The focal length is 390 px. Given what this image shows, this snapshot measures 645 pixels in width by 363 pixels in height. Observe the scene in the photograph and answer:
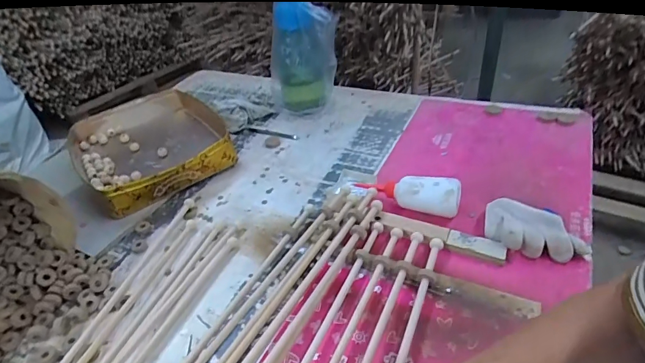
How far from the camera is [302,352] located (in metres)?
0.488

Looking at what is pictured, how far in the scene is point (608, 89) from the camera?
1.348 meters

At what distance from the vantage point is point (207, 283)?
1.926ft

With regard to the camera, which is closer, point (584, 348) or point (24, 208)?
point (584, 348)

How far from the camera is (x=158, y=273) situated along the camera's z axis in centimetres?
61.7

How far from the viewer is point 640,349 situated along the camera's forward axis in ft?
1.134

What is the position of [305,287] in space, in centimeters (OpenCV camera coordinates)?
(-2.4, 14.9, 54.8)

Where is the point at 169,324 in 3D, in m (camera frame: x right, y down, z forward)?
(-0.212, 0.198, 0.540)

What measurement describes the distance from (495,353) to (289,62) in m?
0.709

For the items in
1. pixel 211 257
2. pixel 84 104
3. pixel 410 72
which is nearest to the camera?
pixel 211 257

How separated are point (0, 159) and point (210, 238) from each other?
6.292 ft

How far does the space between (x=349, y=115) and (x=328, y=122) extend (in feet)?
0.239

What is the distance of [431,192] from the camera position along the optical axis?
611 millimetres

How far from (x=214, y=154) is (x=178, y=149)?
0.571 feet

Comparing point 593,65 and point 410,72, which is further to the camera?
point 410,72

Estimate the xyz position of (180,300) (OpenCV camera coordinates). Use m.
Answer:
(-0.208, 0.174, 0.570)

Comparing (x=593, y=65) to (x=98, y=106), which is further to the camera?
(x=98, y=106)

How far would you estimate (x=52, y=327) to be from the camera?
54.3cm

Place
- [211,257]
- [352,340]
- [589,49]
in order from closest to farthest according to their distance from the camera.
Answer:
[352,340] < [211,257] < [589,49]

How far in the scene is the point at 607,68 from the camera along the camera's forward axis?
130.8cm

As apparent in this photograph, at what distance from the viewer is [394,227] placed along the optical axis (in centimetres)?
60.3

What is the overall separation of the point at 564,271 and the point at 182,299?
535 mm

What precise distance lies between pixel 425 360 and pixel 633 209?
122.6 cm
